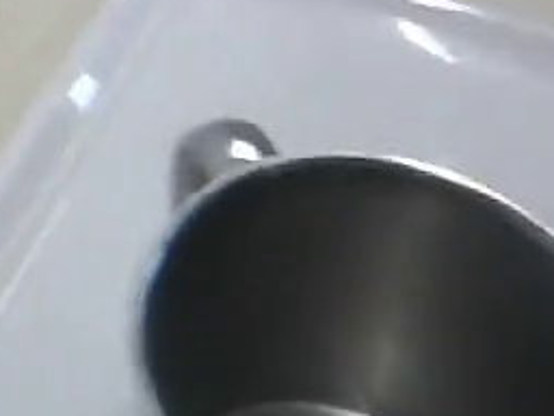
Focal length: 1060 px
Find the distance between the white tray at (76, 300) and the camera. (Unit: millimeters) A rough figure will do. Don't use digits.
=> two hundred seventy millimetres
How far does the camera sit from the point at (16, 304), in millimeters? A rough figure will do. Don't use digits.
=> two hundred sixty-nine millimetres
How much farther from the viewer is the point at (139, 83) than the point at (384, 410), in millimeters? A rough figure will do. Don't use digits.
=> sixty-seven millimetres
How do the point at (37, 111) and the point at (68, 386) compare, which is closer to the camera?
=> the point at (68, 386)
